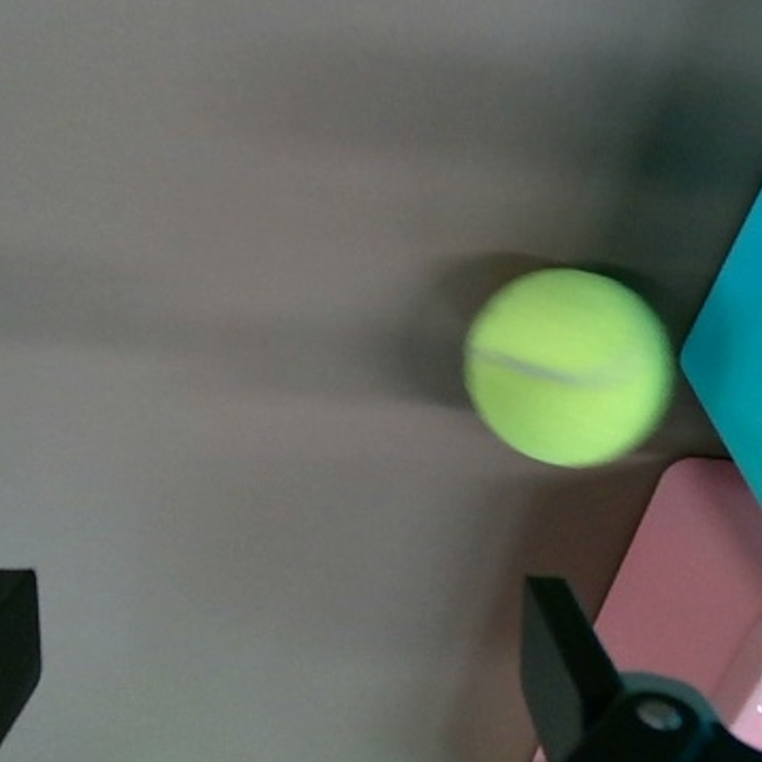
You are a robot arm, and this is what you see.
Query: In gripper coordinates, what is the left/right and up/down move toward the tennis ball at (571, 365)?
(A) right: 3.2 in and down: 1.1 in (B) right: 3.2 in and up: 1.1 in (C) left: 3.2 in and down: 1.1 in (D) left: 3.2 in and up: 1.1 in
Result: B
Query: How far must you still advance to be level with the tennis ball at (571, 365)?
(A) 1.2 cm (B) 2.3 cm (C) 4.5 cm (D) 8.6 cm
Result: D
